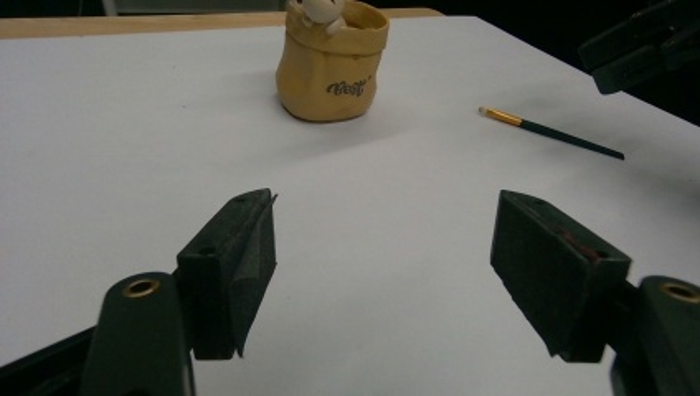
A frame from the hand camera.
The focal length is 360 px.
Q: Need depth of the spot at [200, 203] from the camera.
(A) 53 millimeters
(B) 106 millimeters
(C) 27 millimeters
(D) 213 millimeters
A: (D) 213 millimeters
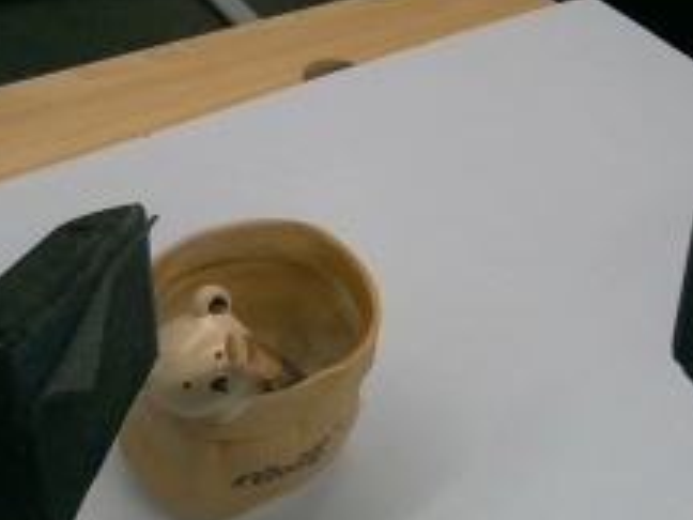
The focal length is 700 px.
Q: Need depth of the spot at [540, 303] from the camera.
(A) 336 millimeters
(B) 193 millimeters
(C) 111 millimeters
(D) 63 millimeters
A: (A) 336 millimeters
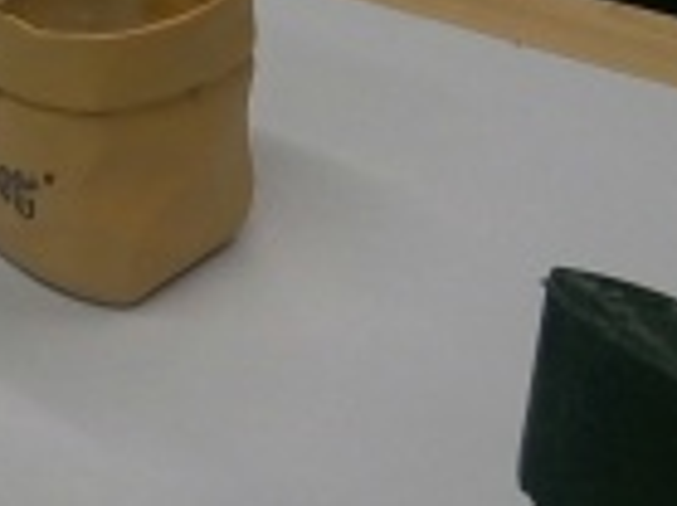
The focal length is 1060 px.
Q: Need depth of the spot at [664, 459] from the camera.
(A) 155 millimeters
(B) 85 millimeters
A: (B) 85 millimeters
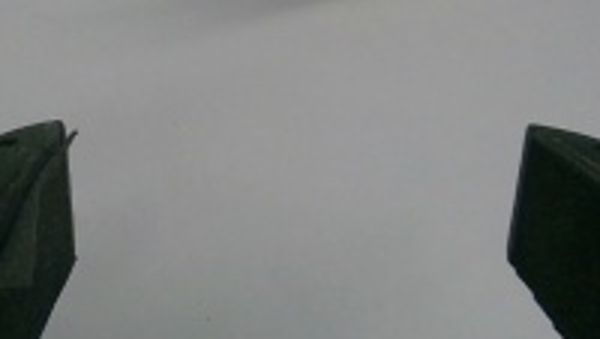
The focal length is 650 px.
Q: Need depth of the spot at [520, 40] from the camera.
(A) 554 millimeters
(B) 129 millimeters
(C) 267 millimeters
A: (C) 267 millimeters
